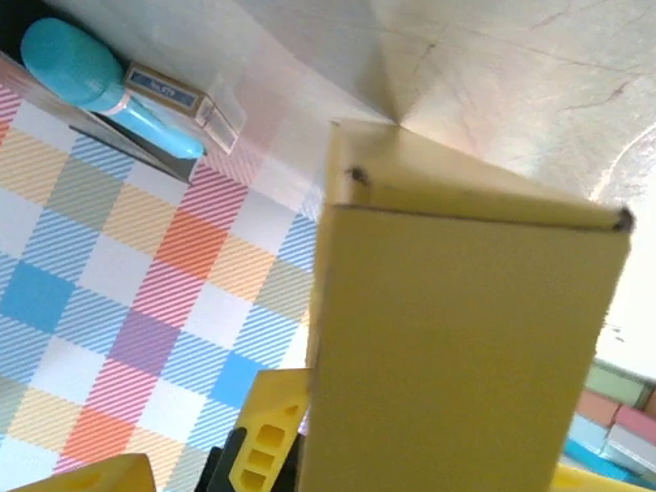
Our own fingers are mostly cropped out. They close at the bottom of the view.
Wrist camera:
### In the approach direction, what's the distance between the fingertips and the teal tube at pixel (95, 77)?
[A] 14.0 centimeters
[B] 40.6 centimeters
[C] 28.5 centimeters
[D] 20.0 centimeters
[C]

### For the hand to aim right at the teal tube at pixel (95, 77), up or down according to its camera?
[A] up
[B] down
[A]

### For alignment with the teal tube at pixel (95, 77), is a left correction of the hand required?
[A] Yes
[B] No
[A]

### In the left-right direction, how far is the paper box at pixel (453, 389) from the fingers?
Right 1.5 centimeters

